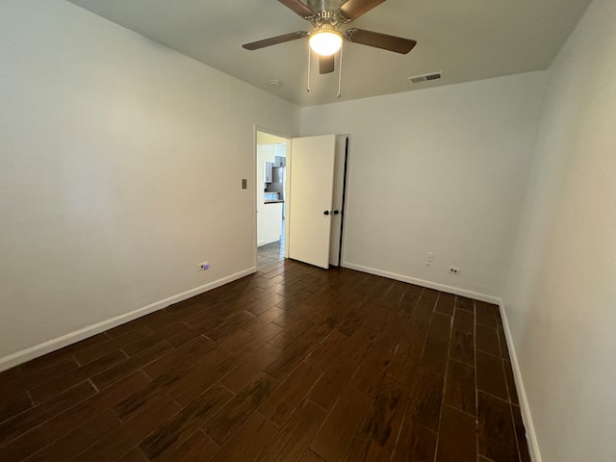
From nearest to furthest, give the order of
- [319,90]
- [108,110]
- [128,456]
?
[128,456]
[108,110]
[319,90]

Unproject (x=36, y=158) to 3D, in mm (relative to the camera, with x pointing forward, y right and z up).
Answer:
(1691, -1890, 505)

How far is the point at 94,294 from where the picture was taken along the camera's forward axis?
81.8 inches

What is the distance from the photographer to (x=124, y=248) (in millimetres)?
2215

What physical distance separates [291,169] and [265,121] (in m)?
0.89

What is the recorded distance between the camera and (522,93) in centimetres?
251

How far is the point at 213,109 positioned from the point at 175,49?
0.58m

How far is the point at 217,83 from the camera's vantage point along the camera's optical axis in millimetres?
2709

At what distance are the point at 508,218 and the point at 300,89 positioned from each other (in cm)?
294

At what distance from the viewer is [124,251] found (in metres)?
2.22

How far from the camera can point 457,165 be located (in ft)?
9.61

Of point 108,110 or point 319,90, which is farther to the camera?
point 319,90

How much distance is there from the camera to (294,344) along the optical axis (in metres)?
2.09

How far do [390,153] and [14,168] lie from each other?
361 cm

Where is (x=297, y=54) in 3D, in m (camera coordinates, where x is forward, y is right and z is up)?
(2.28, -0.09, 1.65)

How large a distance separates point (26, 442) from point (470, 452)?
2316 mm

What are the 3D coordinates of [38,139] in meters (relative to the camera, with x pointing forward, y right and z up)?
(1.68, -1.87, 0.64)

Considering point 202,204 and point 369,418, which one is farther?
point 202,204

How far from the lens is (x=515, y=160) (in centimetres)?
262

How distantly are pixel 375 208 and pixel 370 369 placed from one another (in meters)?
2.28

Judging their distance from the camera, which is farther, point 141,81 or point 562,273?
point 141,81

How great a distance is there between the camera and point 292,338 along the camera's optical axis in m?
2.17

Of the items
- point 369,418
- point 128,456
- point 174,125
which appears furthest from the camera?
point 174,125
